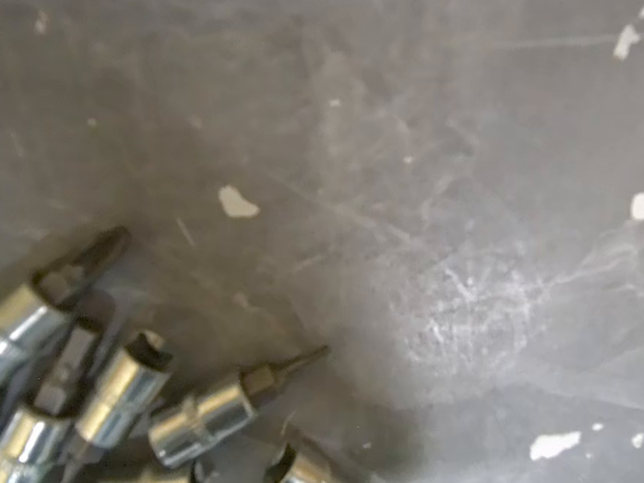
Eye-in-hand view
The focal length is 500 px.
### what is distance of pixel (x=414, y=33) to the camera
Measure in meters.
About 0.086 meters.

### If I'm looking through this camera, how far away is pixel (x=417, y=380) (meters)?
About 0.102 meters.

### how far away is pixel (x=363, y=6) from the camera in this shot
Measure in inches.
About 3.3 inches.

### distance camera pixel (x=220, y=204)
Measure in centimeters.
About 9.1 centimeters.

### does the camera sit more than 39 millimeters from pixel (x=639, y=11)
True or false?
True.

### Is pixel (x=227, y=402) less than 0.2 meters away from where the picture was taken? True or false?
True.

